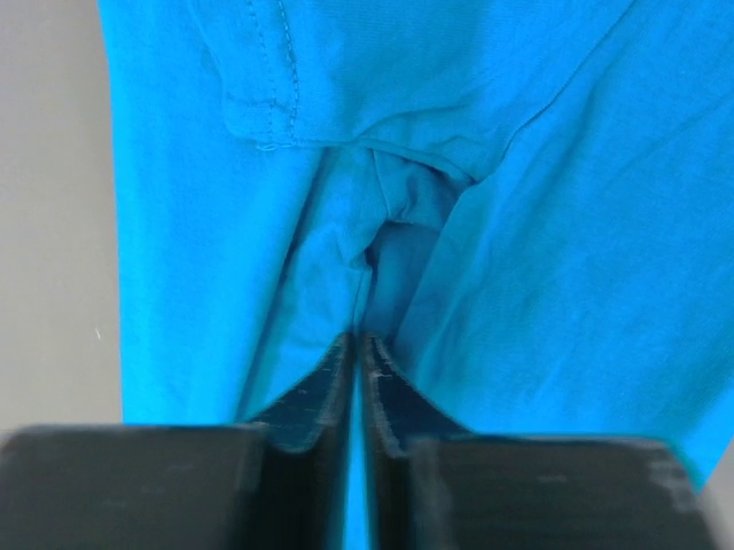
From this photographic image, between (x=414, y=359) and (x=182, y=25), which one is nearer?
(x=182, y=25)

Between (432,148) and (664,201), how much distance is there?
61mm

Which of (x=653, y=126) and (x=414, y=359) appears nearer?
(x=653, y=126)

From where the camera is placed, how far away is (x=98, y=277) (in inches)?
6.59

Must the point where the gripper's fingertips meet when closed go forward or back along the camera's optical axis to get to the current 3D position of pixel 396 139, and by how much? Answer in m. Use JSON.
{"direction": "back", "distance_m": 0.029}

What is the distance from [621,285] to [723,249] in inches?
1.00

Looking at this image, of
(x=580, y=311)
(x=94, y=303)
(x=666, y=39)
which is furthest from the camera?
(x=94, y=303)

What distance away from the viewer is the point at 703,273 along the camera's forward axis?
0.388 ft

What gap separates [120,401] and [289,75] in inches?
5.98

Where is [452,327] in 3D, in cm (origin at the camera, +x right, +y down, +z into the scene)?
(2.6, 1.5, 13.9)

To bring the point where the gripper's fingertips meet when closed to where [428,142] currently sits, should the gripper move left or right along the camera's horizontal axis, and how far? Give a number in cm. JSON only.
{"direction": "right", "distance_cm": 2.0}

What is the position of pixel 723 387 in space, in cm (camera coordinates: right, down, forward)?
(10.1, 3.1, 12.5)

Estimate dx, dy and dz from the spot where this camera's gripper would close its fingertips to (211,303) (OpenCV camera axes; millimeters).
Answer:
(-49, -12, 4)

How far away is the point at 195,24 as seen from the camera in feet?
0.39

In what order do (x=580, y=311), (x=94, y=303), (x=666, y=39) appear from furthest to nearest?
(x=94, y=303)
(x=580, y=311)
(x=666, y=39)

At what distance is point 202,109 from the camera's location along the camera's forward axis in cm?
13.0

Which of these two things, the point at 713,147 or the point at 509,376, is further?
the point at 509,376

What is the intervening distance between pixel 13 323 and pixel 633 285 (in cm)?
22.9

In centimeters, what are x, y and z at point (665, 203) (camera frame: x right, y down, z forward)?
(7.7, -1.9, 11.5)

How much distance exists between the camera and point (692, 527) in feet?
0.10

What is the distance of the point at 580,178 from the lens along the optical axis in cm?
11.5

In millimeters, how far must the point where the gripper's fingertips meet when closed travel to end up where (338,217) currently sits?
43

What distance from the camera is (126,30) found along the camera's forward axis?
0.12m

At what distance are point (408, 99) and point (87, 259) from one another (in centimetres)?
13.1

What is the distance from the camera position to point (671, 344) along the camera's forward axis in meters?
0.13

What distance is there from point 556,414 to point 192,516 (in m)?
0.14

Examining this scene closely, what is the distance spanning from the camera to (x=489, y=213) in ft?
0.39
